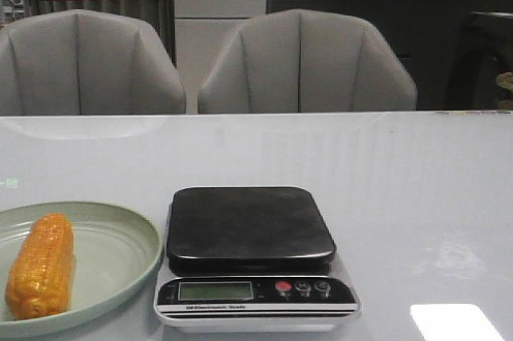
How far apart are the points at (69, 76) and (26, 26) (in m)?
0.155
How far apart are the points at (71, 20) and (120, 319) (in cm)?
103.4
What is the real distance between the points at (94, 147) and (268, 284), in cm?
48.3
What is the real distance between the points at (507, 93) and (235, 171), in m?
1.365
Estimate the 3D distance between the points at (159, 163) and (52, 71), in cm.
61.6
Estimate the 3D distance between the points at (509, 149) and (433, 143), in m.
0.105
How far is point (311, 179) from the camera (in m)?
0.653
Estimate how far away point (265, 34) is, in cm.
121.8
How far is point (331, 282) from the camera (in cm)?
38.9
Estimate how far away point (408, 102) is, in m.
1.095
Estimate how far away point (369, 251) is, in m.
0.482
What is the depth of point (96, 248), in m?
0.472
